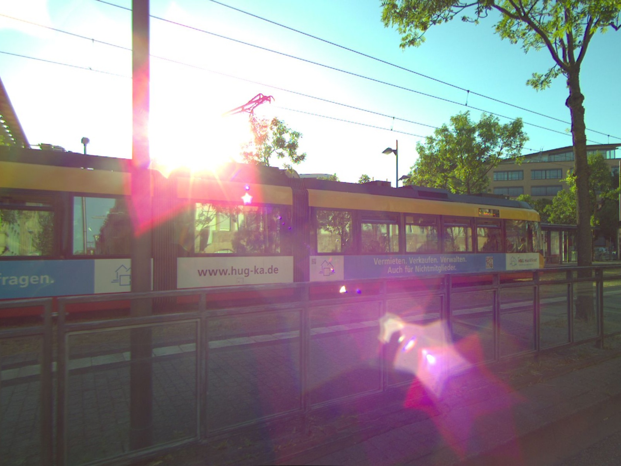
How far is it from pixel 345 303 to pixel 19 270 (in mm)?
6640

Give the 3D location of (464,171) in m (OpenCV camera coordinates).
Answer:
(8.78, -3.36, 22.04)

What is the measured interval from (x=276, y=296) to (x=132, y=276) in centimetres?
364

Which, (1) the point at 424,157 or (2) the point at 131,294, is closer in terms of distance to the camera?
(2) the point at 131,294

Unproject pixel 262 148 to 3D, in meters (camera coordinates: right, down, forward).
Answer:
(-2.05, -3.47, 16.30)

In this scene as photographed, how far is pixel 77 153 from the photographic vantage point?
7.49 m

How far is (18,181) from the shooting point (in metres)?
6.84

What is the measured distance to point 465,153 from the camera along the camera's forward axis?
2133cm

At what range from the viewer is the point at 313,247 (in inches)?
403

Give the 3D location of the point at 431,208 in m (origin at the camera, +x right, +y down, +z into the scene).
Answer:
(3.99, -0.77, 12.79)

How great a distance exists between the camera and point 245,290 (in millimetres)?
9193

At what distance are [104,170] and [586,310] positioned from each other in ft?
29.0

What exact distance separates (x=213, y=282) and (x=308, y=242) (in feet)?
9.07

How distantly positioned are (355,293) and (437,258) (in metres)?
3.54

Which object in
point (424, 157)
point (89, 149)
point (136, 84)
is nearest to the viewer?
point (136, 84)

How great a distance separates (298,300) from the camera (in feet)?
31.4

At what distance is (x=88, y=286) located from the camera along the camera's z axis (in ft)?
24.2

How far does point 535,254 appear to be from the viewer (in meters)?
16.3

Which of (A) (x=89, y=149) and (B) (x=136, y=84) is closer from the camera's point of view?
(B) (x=136, y=84)

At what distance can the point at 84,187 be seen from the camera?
736 centimetres

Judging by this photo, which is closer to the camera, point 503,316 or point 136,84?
point 136,84

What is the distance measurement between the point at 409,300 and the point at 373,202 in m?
3.15

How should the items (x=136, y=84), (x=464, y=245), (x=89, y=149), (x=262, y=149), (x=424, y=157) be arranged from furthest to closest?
(x=424, y=157) > (x=262, y=149) > (x=464, y=245) > (x=89, y=149) > (x=136, y=84)
